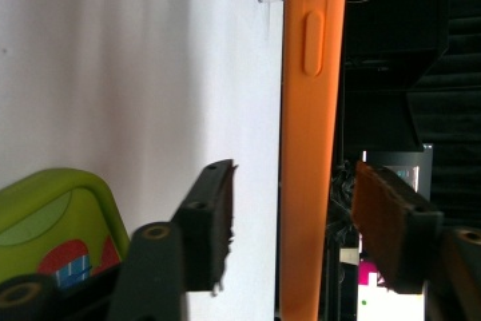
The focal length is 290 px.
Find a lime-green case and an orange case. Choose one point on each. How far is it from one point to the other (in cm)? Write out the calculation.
Lime-green case: at (54, 232), depth ~ 9.5 cm
Orange case: at (314, 16), depth ~ 8.1 cm
Offset across the image ~ 10.5 cm
Depth offset = 9.5 - 8.1 = 1.4 cm
Straight-line distance = sqrt(offset across the image**2 + depth offset**2) = sqrt(10.5**2 + 1.4**2) = 10.6 cm
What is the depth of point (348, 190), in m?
1.004
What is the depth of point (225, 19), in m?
0.263
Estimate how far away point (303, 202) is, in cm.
9.9
